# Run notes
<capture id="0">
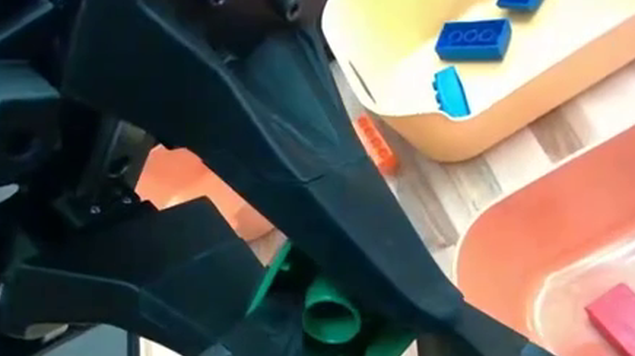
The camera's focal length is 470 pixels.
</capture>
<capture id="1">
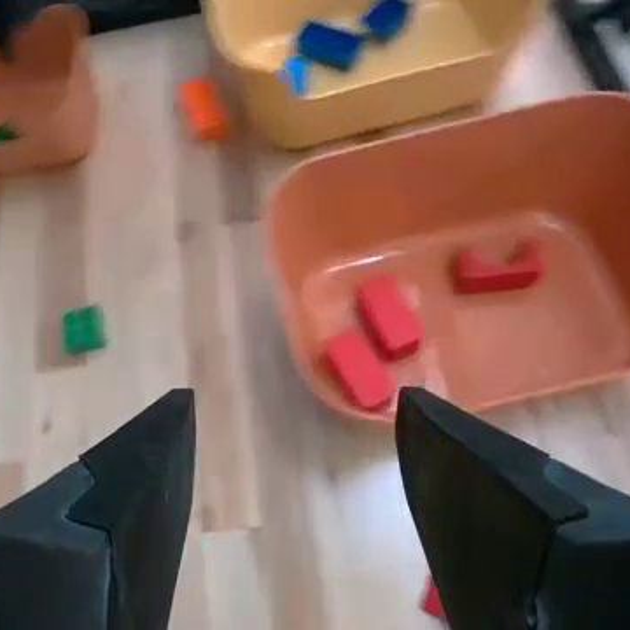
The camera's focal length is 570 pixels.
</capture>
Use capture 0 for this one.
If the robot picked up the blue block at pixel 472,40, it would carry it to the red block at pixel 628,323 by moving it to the right in the frame.
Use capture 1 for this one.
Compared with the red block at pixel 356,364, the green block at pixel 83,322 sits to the left in the photo.
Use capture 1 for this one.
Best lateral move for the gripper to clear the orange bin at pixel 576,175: left.
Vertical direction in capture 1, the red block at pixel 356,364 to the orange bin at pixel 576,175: up.
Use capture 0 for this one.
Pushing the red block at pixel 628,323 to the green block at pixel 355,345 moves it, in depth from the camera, closer
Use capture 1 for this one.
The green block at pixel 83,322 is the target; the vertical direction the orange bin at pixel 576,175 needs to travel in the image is down.
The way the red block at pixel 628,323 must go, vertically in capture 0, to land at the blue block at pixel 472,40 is up.
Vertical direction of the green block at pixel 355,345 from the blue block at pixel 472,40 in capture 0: down
